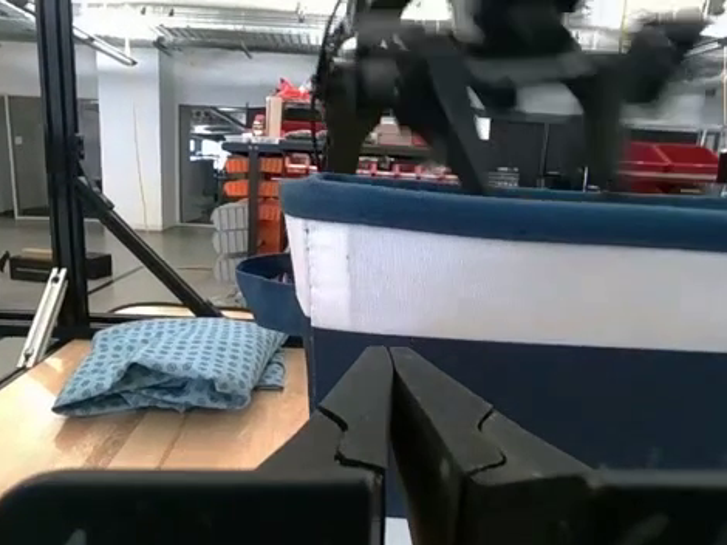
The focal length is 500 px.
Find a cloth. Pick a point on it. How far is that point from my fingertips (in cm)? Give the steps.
Where the fingertips would meet: pixel (384, 366), depth ~ 10.9 cm
Cloth: pixel (177, 364), depth ~ 50.8 cm
Forward = object depth - fingertip depth = 50.8 - 10.9 = 39.9 cm
Right of the fingertips ~ -17.2 cm
Down from the fingertips ~ 6.6 cm
Distance = sqrt(forward**2 + right**2 + down**2) = sqrt(39.9**2 + (-17.2)**2 + 6.6**2) = 43.9 cm
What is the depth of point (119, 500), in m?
0.035
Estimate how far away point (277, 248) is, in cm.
257.5
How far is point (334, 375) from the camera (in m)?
0.146
